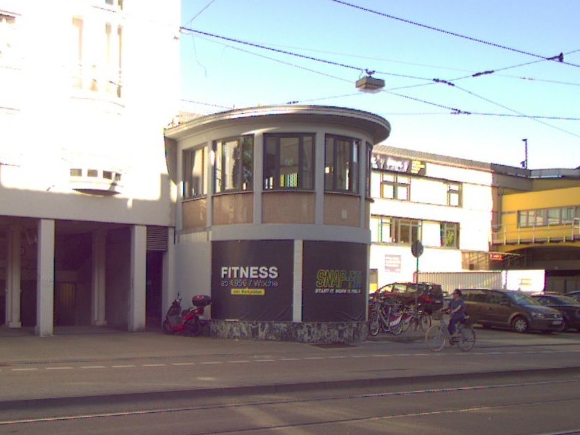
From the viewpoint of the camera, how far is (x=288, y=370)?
38.8ft

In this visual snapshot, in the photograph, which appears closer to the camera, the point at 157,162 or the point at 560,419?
the point at 560,419

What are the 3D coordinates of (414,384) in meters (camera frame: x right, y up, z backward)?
(2.04, -2.70, -11.92)

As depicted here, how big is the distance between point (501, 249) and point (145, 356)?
47510 millimetres

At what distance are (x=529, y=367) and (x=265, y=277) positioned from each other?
816cm

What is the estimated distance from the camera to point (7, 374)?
34.8ft

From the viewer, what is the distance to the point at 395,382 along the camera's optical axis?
38.7 ft

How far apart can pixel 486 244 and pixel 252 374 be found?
4900 cm

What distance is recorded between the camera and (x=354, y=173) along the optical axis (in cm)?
2223

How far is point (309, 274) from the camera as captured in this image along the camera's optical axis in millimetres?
20782

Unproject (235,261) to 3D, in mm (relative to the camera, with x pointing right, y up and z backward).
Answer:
(-1671, -1259, -20862)

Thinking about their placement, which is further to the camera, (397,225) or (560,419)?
(397,225)

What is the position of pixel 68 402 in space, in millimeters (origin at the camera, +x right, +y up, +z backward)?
(-2848, -2290, -8370)

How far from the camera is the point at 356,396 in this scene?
33.7 feet

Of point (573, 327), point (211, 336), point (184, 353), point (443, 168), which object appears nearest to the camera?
point (184, 353)

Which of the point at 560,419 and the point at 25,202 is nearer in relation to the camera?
the point at 560,419

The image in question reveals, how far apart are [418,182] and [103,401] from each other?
46.3 m

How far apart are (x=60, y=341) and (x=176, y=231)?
683 centimetres

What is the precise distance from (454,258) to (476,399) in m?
45.5

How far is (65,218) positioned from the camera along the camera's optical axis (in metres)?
23.4

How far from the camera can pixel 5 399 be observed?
7987 millimetres

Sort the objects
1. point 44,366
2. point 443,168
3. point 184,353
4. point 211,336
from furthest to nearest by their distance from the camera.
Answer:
point 443,168 → point 211,336 → point 184,353 → point 44,366

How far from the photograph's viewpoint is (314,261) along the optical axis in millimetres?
20873
